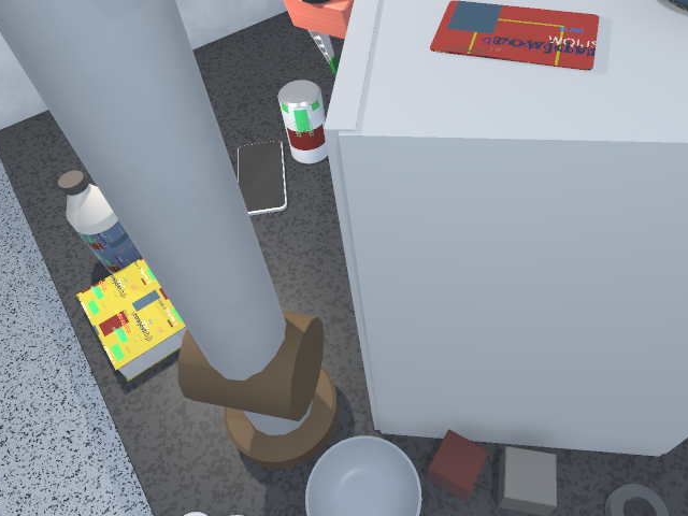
Question: Which sits closer to the camera, the phone near 262,176 or the cube near 457,464, in this frame? Format: JSON
Answer: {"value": "cube"}

Question: I need to know: is the surface at 125,218 over 10 cm from the camera? Format: JSON
Answer: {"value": true}

Question: Which object lies further away from the lens, the surface at 595,424 or the can near 304,120? Format: JSON
Answer: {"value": "can near 304,120"}

Question: What's the as-the-crow-flies distance from the cube near 457,464 to the phone near 262,176? Measure in centimeters. Format: JSON
Answer: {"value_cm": 53.9}

Question: Range to the surface at 433,40? Measure in centimeters. Format: JSON
Answer: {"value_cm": 29.0}

Question: I'd like to know the distance between the can near 304,120 and the surface at 629,487. Measure in centimeters. Format: JSON
Answer: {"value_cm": 63.5}

Question: does the surface at 545,416 sit closer to the lens than the surface at 230,120 does
Format: JSON
Answer: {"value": true}

Question: Please tell me the depth of the surface at 54,325 as seen from the camera. Measure in centimeters. Format: JSON
Answer: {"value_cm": 178.8}

